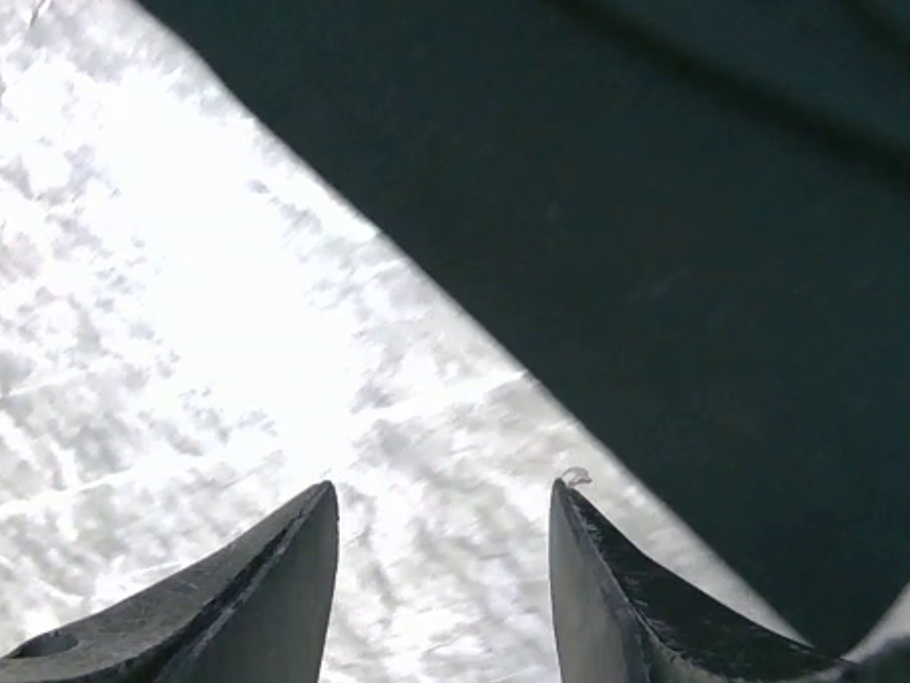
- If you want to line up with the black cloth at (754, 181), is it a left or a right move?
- The answer is right.
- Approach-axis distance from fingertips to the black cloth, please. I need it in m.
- 0.11 m from the fingertips.
